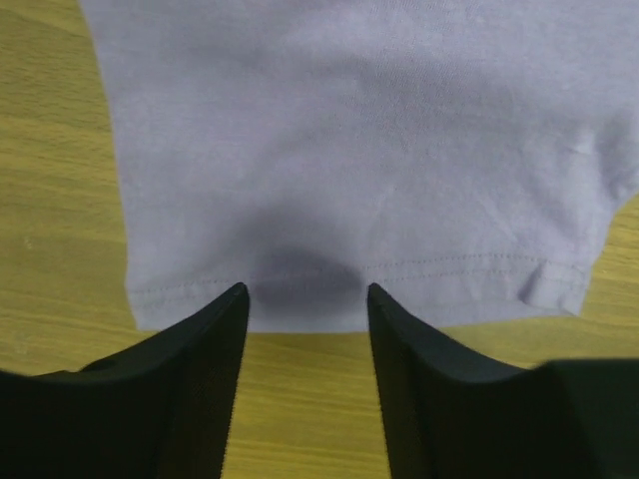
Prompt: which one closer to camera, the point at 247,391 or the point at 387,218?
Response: point at 387,218

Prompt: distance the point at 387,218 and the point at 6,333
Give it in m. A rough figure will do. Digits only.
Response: 0.17

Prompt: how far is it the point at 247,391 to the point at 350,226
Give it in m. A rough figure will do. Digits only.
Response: 0.09

